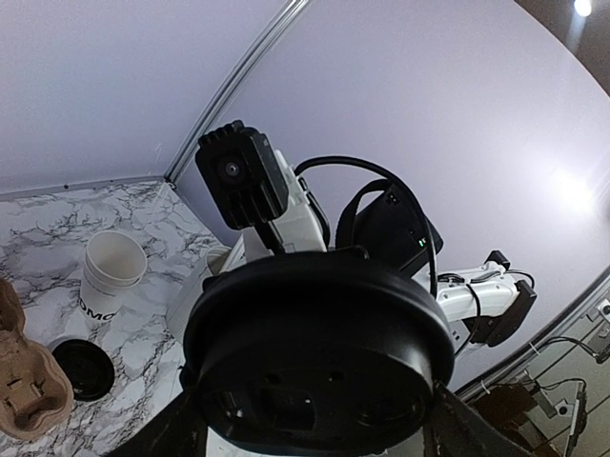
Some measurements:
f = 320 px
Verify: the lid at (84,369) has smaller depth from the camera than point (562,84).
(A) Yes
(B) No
(A) Yes
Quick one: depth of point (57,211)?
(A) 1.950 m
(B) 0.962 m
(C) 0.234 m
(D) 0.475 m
(D) 0.475 m
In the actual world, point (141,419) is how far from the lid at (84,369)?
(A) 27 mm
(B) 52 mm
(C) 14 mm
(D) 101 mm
(D) 101 mm
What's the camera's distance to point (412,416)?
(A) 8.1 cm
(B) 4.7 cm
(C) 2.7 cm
(A) 8.1 cm
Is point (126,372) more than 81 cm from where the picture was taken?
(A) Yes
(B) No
(B) No
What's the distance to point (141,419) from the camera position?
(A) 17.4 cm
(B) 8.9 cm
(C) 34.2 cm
(C) 34.2 cm
